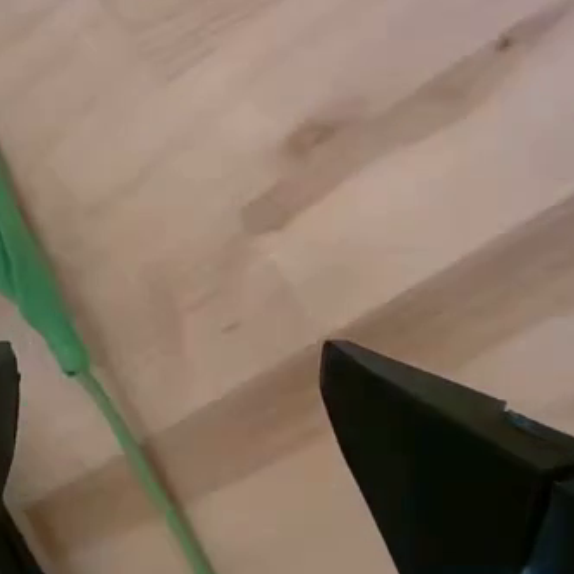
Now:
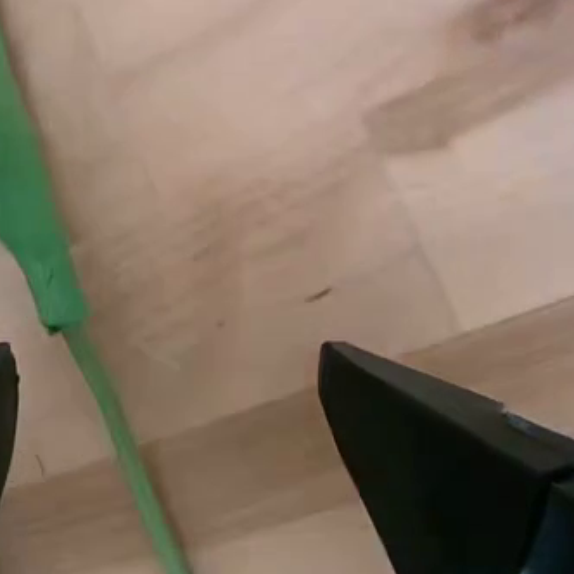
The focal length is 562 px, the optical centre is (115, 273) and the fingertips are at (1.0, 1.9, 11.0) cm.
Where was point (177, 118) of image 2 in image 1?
[128, 231]
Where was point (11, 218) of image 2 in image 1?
[32, 308]
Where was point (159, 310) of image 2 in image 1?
[136, 351]
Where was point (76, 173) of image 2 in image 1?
[72, 275]
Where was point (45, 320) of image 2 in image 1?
[65, 369]
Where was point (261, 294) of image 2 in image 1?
[197, 332]
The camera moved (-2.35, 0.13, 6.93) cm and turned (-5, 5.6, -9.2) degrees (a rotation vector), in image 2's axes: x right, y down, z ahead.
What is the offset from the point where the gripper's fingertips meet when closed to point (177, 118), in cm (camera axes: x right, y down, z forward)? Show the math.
Match in image 1: (128, 231)
Lens distortion: small
Without the rotation = (128, 231) rotated by (5, -5.6, 9.2) degrees = (84, 180)
Shift in x = 84 - 177 = -93 px
Pixels from centre = 84 - 115 = -31 px
Depth = (focal length · move right - pixels from centre · move ahead) / shift = (562 · (-2.35) - (-31) · 6.93) / (-93) = (-1320.7 - (-214.83)) / (-93) = -1105.87 / (-93) = 11.9 cm
Right of the camera = (x - centre x) · depth / focal length = (177 - 115) · 11.9 / 562 = 1.3 cm
Down from the camera = (y - centre y) · depth / focal length = (118 - 273) · 11.9 / 562 = -3.3 cm
Offset = (right, down, depth) - fingertips = (1.3, -3.3, 11.9) - (1.0, 1.9, 11.0) = (0.3, -5.2, 0.9) cm
Would closing now pinch that exact spot? no
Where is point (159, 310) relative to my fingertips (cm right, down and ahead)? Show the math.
Match in image 1: (136, 351)
Lens distortion: small
Without the rotation = (136, 351) rotated by (5, -5.6, 9.2) degrees = (73, 300)
Shift in x = 73 - 159 = -86 px
Pixels from centre = 73 - 115 = -42 px
Depth = (focal length · move right - pixels from centre · move ahead) / shift = (562 · (-2.35) - (-42) · 6.93) / (-86) = (-1320.7 - (-291.06)) / (-86) = -1029.64 / (-86) = 12.0 cm
Right of the camera = (x - centre x) · depth / focal length = (159 - 115) · 12.0 / 562 = 0.9 cm
Down from the camera = (y - centre y) · depth / focal length = (310 - 273) · 12.0 / 562 = 0.8 cm
Offset = (right, down, depth) - fingertips = (0.9, 0.8, 12.0) - (1.0, 1.9, 11.0) = (-0.1, -1.1, 1.0) cm
Would closing now pinch that exact spot? maybe
